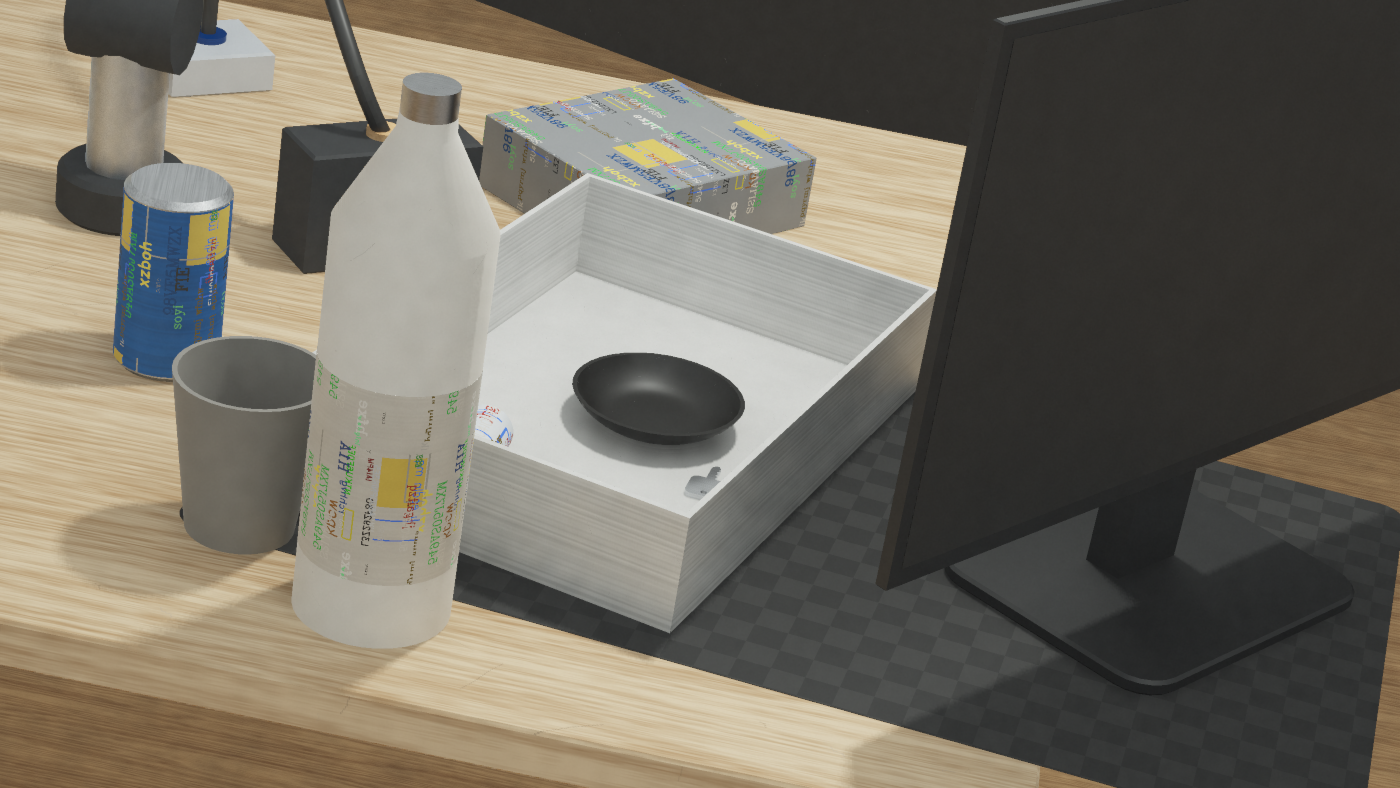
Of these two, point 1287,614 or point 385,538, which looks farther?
point 1287,614

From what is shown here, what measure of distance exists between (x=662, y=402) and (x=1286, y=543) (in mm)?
401

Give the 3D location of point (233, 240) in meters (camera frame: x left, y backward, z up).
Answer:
(0.318, -2.019, 0.105)

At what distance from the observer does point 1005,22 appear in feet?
4.693

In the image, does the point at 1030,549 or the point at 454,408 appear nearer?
the point at 454,408

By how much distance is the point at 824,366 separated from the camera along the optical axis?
77.83 inches

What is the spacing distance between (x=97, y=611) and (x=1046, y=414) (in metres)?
0.523

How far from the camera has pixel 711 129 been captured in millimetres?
2176

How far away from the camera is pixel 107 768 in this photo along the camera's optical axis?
9.997 ft

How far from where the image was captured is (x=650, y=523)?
163.5 cm

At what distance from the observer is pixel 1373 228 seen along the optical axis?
1.779 meters

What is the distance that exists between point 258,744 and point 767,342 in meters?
1.303

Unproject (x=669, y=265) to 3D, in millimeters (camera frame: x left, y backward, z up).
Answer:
(21, -2015, 87)

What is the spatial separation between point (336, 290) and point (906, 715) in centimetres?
39.0

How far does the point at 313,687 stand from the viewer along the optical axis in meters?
1.560

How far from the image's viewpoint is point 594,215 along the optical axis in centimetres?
202.7

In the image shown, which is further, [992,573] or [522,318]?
[522,318]
